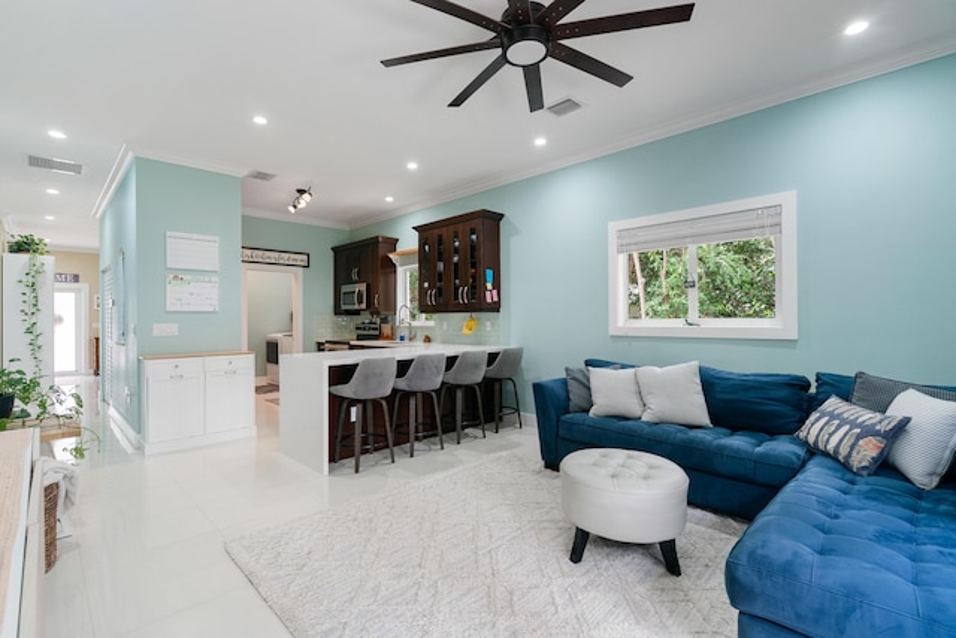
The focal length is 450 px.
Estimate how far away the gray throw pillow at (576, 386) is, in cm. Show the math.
Endpoints: (576, 366), (581, 412)
True span ≈ 37.0 cm
Span in pixels = √((581 - 576)² + (412 - 366)²) = 46 px
Distance from the camera = focal length × true span / span in pixels = 450 × 37.0 / 46 = 362.0 cm
